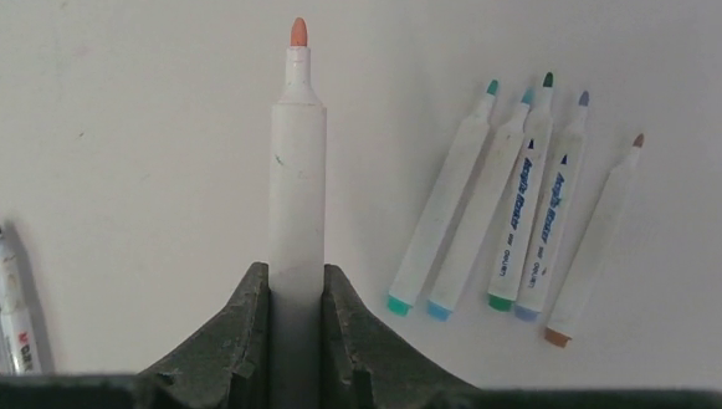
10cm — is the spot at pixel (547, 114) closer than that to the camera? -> No
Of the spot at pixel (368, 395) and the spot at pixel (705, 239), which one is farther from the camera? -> The spot at pixel (705, 239) lies farther out.
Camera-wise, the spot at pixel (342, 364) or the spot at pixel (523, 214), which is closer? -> Should be the spot at pixel (342, 364).
